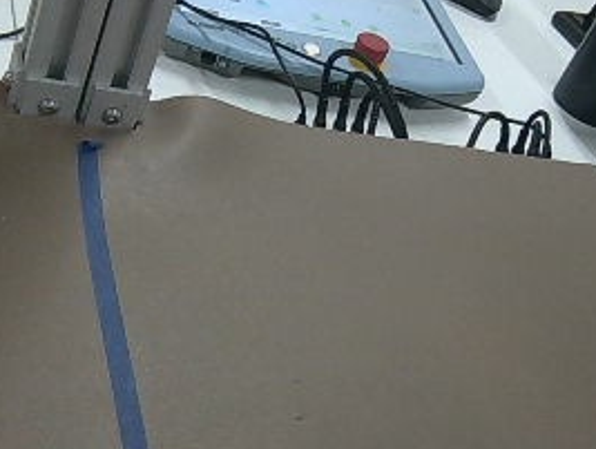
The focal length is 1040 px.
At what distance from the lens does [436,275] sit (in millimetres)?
557

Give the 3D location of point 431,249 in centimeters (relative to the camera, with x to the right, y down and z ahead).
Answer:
(7.5, 1.4, 57.4)

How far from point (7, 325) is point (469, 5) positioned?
78.8 centimetres

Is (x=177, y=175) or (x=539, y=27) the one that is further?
(x=539, y=27)

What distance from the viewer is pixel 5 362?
415mm

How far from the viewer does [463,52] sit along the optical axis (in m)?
0.934

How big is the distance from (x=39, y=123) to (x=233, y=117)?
4.56 inches

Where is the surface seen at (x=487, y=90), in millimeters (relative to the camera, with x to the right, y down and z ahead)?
(182, -128, 983)

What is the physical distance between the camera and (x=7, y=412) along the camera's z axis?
39.9cm

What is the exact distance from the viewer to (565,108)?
1.005m

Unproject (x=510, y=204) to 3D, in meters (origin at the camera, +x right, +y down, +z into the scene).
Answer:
(0.131, -0.012, 0.636)

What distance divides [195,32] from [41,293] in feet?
1.317

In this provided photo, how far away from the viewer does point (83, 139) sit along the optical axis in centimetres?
52.5

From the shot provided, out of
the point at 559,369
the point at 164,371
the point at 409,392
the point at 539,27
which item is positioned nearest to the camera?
the point at 164,371

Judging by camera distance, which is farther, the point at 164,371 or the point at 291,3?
the point at 291,3

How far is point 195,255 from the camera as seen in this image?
500mm

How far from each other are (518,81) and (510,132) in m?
0.240

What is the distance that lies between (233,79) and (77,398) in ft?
1.480

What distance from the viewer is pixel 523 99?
99.2cm

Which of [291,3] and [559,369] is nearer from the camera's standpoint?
[559,369]

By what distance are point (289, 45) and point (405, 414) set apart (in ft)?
1.422

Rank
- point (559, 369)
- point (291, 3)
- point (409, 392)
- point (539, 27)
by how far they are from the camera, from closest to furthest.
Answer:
1. point (409, 392)
2. point (559, 369)
3. point (291, 3)
4. point (539, 27)

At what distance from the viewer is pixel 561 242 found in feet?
2.050
